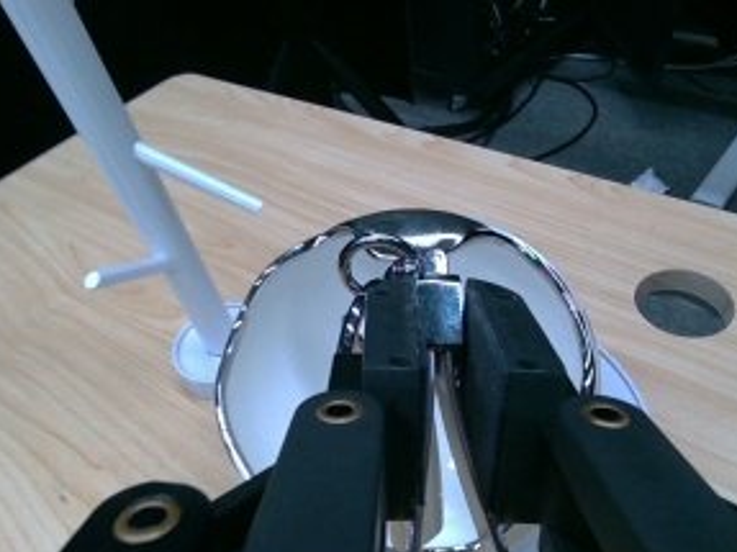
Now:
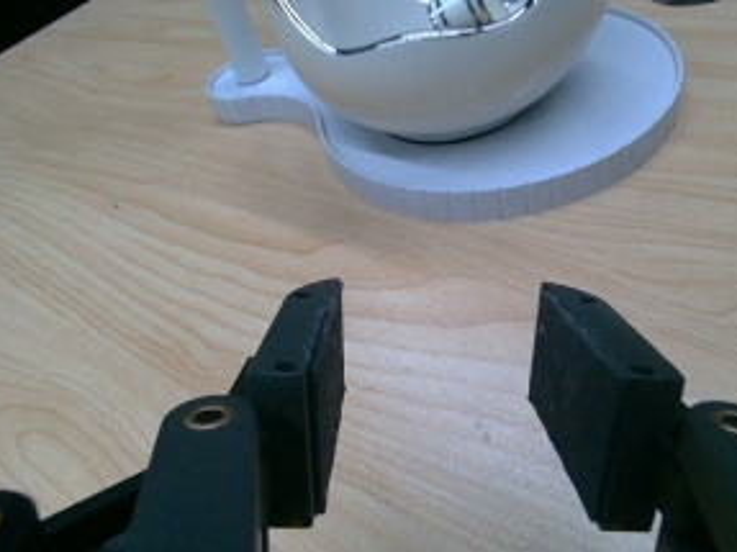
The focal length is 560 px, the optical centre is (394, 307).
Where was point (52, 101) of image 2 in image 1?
[20, 292]
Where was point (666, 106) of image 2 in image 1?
hidden
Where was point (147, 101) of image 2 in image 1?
[115, 324]
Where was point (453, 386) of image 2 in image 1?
out of view
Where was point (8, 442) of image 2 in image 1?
out of view
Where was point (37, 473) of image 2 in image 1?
out of view
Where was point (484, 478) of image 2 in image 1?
out of view
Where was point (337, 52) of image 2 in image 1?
hidden
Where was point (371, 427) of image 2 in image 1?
out of view
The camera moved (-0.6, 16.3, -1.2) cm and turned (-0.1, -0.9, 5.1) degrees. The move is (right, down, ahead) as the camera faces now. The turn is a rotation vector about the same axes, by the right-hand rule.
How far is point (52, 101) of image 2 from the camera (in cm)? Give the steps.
Match in image 1: (20, 292)
Lens distortion: small
Without the rotation = (20, 292) rotated by (0.1, 0.9, -5.1) degrees = (33, 324)
Parallax in y = 324 - 101 = 223 px
Pixels from centre = 324 - 307 = 17 px
Depth = (focal length × move down - pixels from centre × move ahead) / parallax = (560 × 16.3 - 17 × (-1.2)) / 223 = (9128 - (-20.4)) / 223 = 9148.4 / 223 = 41.0 cm
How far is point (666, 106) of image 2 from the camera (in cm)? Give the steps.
Match in image 1: hidden, so can't triangulate
Depth by eye ≈ 22.3 cm
